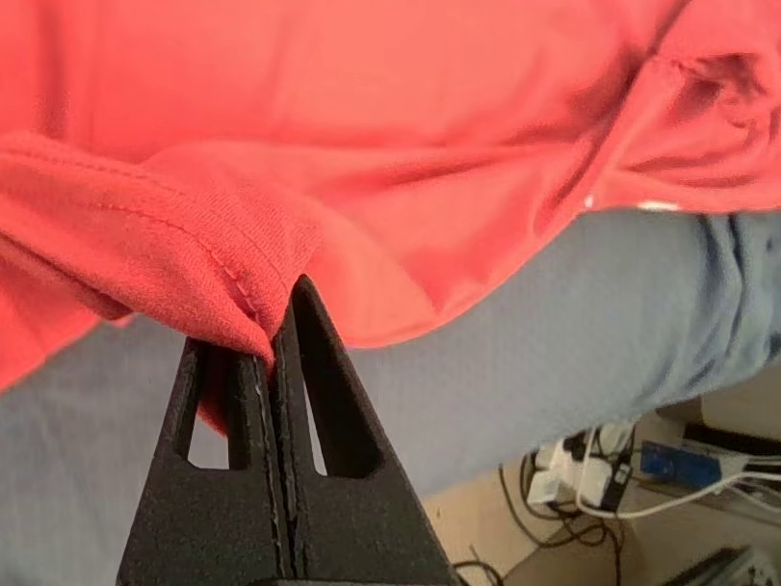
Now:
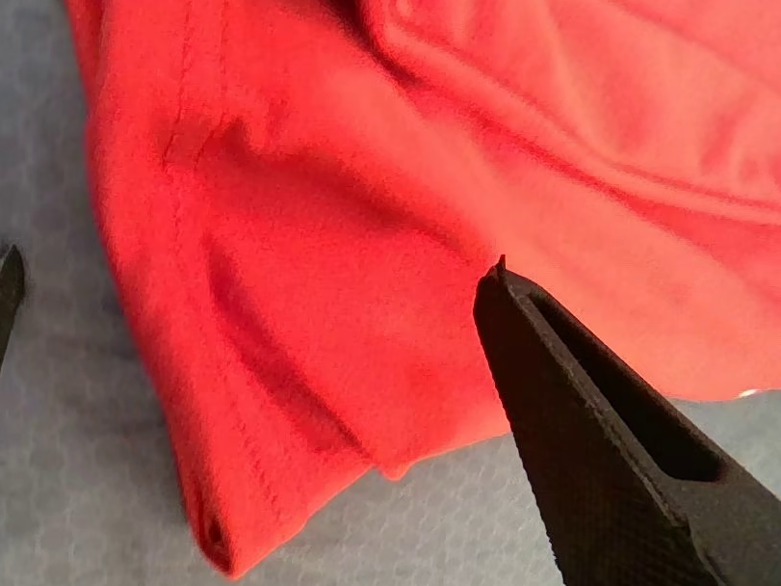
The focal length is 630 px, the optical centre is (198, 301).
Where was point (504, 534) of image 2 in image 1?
hidden
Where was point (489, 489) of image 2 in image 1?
hidden
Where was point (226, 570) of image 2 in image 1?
out of view
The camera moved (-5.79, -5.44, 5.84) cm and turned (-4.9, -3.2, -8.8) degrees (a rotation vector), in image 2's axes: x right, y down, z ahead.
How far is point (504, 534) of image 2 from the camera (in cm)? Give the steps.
Same point in image 1: hidden, so can't triangulate
Depth ≈ 19.4 cm
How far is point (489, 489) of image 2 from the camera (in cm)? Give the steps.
Same point in image 1: hidden, so can't triangulate
Depth ≈ 18.5 cm
